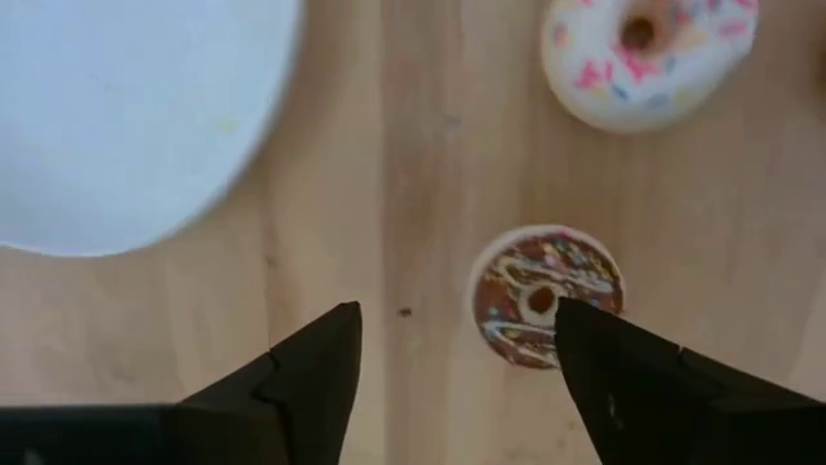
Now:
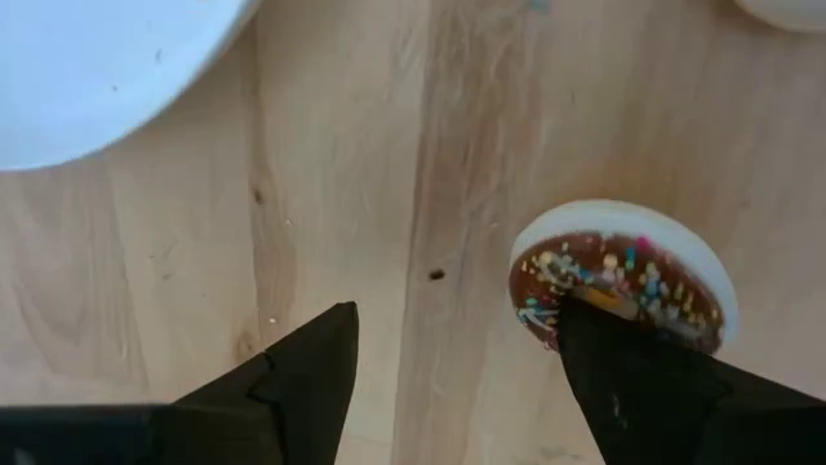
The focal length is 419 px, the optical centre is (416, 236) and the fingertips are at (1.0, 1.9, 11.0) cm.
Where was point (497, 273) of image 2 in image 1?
[451, 305]
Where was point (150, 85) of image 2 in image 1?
[189, 193]
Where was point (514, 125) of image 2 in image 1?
[448, 194]
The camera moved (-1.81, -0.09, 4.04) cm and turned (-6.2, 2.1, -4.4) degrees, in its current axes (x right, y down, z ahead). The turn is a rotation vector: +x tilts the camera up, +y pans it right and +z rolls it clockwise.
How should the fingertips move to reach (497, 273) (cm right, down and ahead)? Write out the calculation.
Same point in image 1: (451, 305)
Lens distortion: small
Without the rotation = (451, 305) rotated by (6.2, -2.1, 4.4) degrees = (432, 261)
Parallax in x = 432 − 497 = -65 px
Pixels from centre = 432 − 416 = 16 px
Depth = (focal length × move right − pixels from centre × move ahead) ÷ parallax = (419 × (-1.81) − 16 × 4.04) ÷ (-65) = (-758.39 − 64.64) ÷ (-65) = -823.03 ÷ (-65) = 12.7 cm
Right of the camera = (x − centre x) × depth ÷ focal length = (497 − 416) × 12.7 ÷ 419 = 2.5 cm
Down from the camera = (y − centre y) × depth ÷ focal length = (273 − 236) × 12.7 ÷ 419 = 1.1 cm
Offset = (right, down, depth) − fingertips = (2.5, 1.1, 12.7) − (1.0, 1.9, 11.0) = (1.5, -0.8, 1.7) cm
Between the fingers? no
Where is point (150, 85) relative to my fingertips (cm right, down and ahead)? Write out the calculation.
Same point in image 1: (189, 193)
Lens distortion: small
Without the rotation = (189, 193) rotated by (6.2, -2.1, 4.4) degrees = (170, 126)
Parallax in y = 126 − 85 = 41 px
Pixels from centre = 126 − 236 = -110 px
Depth = (focal length × move down − pixels from centre × move ahead) ÷ parallax = (419 × (-0.09) − (-110) × 4.04) ÷ 41 = (-37.71 − (-444.4)) ÷ 41 = 406.69 ÷ 41 = 9.9 cm
Right of the camera = (x − centre x) × depth ÷ focal length = (150 − 416) × 9.9 ÷ 419 = -6.3 cm
Down from the camera = (y − centre y) × depth ÷ focal length = (85 − 236) × 9.9 ÷ 419 = -3.6 cm
Offset = (right, down, depth) − fingertips = (-6.3, -3.6, 9.9) − (1.0, 1.9, 11.0) = (-7.3, -5.5, -1.1) cm
Between the fingers? no
